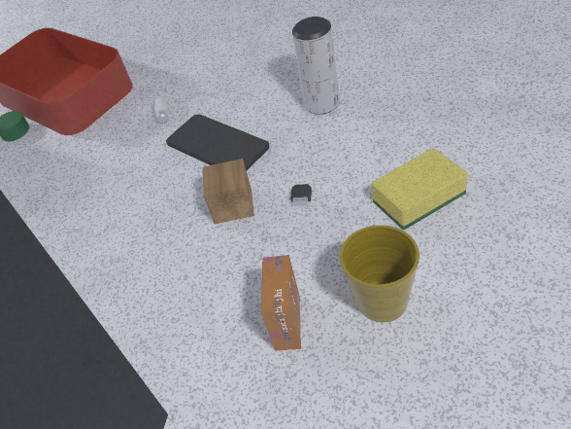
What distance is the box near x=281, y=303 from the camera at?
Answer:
0.578 metres
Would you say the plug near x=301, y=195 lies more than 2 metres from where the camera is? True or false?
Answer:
false
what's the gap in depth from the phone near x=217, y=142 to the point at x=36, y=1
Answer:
0.471 metres
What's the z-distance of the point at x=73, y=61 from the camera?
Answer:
1.118 metres
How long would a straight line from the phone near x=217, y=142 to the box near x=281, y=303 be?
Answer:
0.365 metres
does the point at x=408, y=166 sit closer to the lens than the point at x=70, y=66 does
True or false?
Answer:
true
